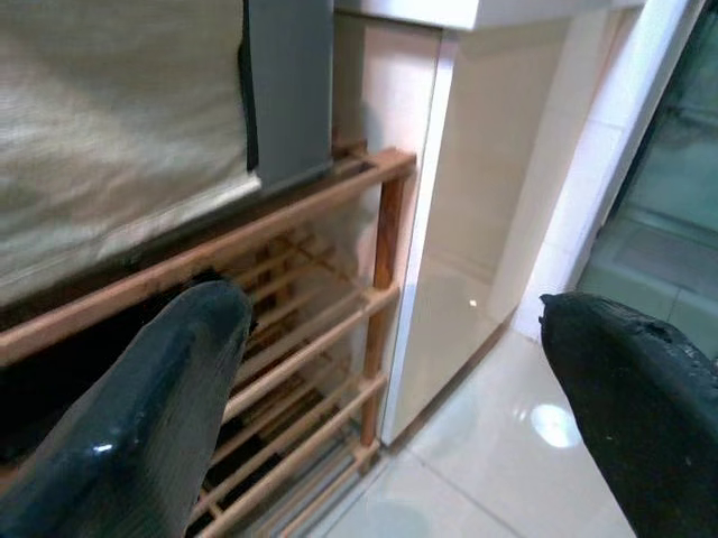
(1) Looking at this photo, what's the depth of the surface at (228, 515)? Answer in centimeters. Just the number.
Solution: 53.1
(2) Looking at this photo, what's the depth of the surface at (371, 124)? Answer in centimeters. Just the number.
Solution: 50.5
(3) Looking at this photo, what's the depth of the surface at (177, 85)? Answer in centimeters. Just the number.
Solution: 27.0
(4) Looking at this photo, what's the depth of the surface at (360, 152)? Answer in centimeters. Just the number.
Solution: 48.2
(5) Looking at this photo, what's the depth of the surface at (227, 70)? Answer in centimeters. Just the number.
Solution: 29.1
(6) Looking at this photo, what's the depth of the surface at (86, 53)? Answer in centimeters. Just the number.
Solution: 22.7
